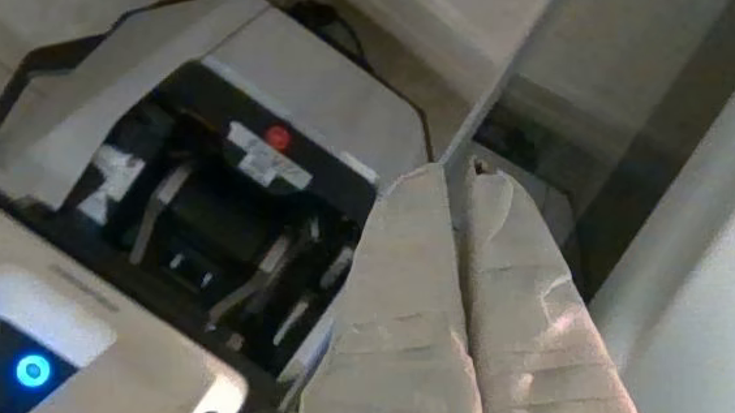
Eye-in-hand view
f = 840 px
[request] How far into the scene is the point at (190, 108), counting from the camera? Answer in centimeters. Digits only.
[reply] 94.1
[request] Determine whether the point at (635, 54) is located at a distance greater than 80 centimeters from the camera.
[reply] no
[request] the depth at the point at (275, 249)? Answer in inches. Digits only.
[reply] 38.2
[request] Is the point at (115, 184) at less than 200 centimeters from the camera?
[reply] yes
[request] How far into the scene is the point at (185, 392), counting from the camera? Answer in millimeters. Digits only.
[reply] 365
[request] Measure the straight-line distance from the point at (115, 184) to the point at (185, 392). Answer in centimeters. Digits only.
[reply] 64.4
